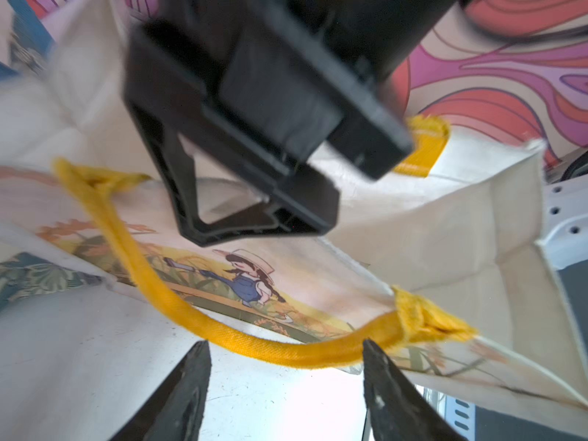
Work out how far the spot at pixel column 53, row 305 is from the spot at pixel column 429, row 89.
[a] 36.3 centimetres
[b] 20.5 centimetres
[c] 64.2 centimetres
c
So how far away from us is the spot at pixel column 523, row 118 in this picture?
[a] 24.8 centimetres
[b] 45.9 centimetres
b
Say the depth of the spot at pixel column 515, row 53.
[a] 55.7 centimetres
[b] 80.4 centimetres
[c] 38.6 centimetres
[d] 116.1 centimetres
c
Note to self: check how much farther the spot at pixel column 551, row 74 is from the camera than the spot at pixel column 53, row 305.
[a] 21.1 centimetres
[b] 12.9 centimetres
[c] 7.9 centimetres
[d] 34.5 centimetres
b
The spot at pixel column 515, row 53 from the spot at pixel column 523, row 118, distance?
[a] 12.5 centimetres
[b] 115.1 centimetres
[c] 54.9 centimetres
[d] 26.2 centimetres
a
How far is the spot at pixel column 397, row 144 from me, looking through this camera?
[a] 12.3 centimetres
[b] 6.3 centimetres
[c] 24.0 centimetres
b
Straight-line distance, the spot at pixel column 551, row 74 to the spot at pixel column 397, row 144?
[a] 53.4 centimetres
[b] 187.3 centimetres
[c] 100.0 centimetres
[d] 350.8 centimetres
a
